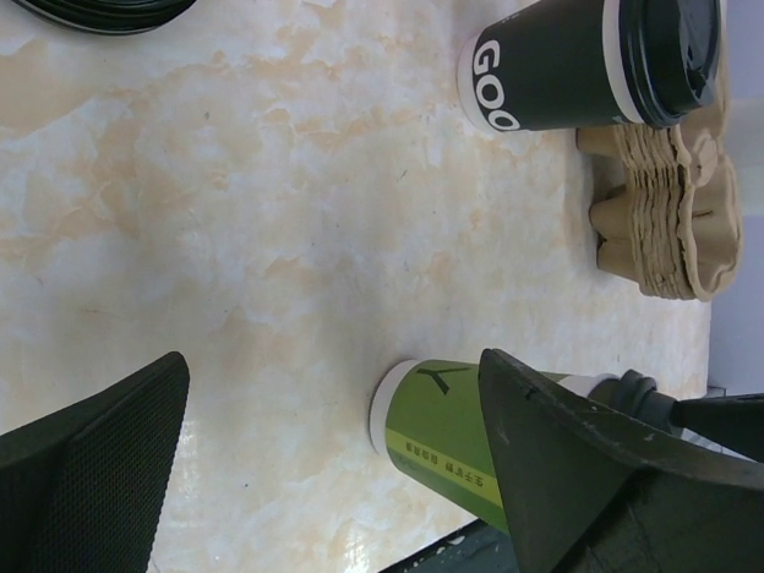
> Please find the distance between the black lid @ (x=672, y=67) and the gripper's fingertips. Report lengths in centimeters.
21.8 cm.
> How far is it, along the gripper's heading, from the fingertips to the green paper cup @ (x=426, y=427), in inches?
1.5 in.
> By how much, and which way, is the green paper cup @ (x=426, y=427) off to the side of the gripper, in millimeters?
Right: 46 mm.
